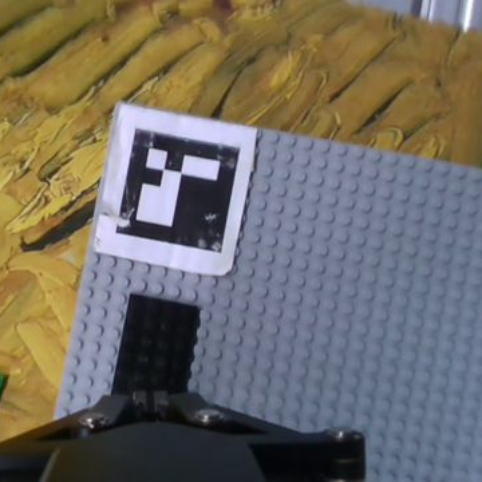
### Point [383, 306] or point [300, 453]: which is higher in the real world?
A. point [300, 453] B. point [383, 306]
A.

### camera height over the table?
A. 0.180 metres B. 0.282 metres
B.

